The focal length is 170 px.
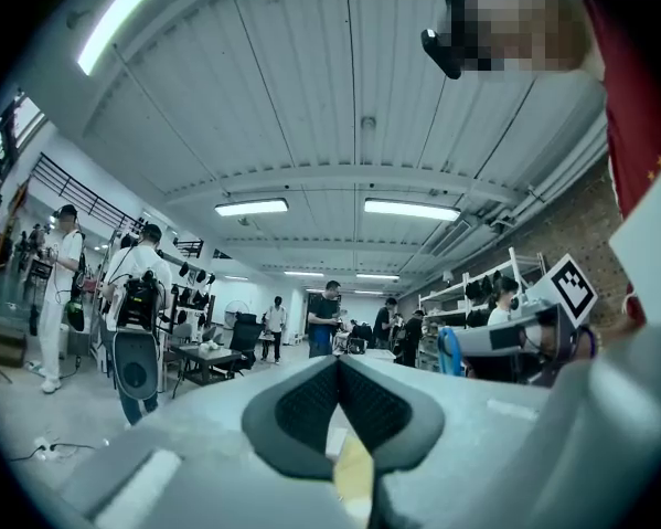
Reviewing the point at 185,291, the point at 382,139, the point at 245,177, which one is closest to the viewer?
the point at 382,139

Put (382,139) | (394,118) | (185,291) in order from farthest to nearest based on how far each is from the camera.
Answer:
1. (185,291)
2. (382,139)
3. (394,118)

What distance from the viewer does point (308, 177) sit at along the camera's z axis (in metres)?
1.719

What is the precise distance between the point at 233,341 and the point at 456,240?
149.58 inches

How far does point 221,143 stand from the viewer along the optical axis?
1436 mm

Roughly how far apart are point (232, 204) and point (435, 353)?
165.73 inches

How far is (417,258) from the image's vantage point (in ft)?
12.242

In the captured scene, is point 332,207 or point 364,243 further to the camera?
point 364,243

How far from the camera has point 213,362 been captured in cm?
126.6

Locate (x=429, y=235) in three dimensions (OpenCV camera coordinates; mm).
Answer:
(1870, -548, 2853)

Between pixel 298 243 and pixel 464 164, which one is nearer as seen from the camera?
pixel 464 164

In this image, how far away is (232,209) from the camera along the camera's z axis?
205.0cm

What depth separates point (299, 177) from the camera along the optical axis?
1.736 m

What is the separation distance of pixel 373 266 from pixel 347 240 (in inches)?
52.78

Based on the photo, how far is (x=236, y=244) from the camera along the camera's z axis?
3706 millimetres

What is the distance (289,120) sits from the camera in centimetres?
126.2

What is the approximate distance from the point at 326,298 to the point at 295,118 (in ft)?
6.931

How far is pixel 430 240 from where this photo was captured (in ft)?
9.763

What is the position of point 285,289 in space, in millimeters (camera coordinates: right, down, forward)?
(-1264, 710, 4525)

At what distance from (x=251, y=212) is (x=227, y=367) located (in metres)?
2.011

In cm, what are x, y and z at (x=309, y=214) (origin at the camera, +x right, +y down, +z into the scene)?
(-35.0, -83.3, 271.3)

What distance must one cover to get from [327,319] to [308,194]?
5.707 ft

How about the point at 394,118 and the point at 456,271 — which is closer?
the point at 394,118
